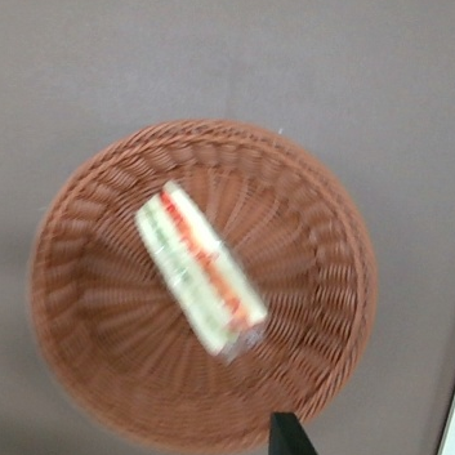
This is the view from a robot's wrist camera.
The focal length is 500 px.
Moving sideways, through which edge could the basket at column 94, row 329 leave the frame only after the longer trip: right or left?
Right.
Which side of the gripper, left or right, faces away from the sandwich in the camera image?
Left.
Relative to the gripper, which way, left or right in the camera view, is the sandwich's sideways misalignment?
Right.
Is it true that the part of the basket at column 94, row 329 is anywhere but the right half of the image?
Yes.
